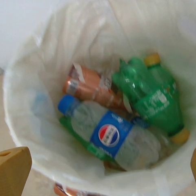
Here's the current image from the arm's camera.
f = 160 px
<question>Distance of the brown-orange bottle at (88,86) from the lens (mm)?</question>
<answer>I'd estimate 274 mm.</answer>
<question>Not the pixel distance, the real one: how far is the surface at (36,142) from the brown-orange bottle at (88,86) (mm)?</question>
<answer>It comes to 131 mm.</answer>
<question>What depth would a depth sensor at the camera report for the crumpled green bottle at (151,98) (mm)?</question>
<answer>It's about 248 mm away.</answer>
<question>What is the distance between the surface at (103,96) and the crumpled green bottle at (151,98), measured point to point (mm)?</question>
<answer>My estimate is 83 mm.</answer>
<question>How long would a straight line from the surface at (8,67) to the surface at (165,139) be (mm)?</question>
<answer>Straight line: 258 mm.</answer>
